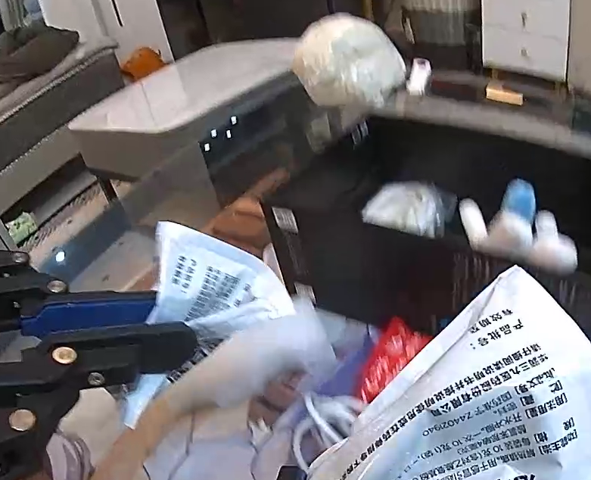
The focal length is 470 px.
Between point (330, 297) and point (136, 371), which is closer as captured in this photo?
point (136, 371)

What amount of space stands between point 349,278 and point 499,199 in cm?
11.3

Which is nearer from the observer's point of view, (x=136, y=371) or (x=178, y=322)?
(x=136, y=371)

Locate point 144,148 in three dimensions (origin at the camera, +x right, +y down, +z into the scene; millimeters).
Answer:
(-320, -207, 950)

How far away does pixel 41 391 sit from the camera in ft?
0.384

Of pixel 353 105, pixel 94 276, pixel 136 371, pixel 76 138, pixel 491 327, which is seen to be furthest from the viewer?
pixel 76 138

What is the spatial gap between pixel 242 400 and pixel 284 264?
77 millimetres

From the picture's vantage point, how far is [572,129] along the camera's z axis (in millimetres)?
425

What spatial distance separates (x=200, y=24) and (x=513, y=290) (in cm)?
288.5

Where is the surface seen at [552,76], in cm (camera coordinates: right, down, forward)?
(91.1, -68.1, 149.0)

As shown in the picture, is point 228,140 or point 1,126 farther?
point 1,126

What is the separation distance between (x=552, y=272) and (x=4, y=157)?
5.831 feet

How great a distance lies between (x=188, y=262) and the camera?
16.7cm

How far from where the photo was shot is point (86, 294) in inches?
6.33

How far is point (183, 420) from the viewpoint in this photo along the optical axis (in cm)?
22.6

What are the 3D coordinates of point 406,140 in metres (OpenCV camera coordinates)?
(0.069, -0.067, 0.294)

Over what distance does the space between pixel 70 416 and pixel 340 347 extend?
0.170 metres

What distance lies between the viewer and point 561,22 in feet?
4.399

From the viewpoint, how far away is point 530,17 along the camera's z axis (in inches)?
55.79

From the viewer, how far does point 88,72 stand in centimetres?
163.2

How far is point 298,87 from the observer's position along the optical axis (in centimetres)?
61.5

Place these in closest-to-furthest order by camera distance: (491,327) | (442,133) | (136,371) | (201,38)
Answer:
(491,327) → (136,371) → (442,133) → (201,38)

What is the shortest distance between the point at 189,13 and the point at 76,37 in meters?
0.960
